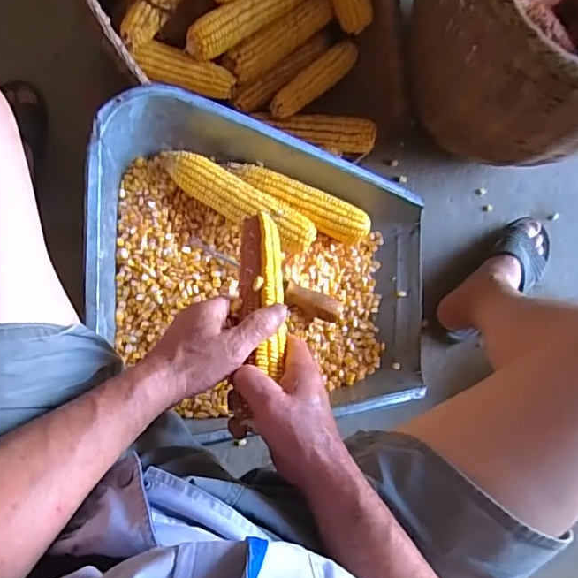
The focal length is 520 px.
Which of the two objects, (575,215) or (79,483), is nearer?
(79,483)

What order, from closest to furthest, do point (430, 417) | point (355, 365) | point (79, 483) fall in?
point (79, 483), point (430, 417), point (355, 365)

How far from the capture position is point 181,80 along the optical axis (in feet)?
2.627

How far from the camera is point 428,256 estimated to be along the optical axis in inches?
36.85

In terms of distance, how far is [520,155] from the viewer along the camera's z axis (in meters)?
0.849

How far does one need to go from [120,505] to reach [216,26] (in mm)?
681

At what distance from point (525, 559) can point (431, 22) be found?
69.8 cm

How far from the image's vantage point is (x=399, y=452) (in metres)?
0.441

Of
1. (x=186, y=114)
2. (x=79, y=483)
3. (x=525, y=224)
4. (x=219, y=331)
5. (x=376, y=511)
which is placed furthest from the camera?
(x=525, y=224)

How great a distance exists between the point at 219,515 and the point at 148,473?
0.205 ft

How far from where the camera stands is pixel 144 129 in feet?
2.225

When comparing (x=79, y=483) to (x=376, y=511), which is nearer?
(x=79, y=483)

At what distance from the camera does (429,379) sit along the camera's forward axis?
911 mm

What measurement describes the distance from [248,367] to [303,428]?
0.066 meters

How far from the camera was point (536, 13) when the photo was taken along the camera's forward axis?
2.745ft

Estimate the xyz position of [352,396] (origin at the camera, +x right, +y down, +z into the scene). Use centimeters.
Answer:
(8.9, 15.6, 74.5)

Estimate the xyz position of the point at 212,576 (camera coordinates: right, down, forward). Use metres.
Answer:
(-0.035, 0.135, 0.223)

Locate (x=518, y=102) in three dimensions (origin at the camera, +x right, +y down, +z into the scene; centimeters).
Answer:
(28.7, -23.1, 75.7)

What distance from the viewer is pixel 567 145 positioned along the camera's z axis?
2.704 ft

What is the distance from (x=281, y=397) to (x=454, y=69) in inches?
22.57

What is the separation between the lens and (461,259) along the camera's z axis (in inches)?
36.73

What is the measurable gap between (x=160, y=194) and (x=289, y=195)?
0.174m

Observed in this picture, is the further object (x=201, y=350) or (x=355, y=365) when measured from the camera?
(x=355, y=365)
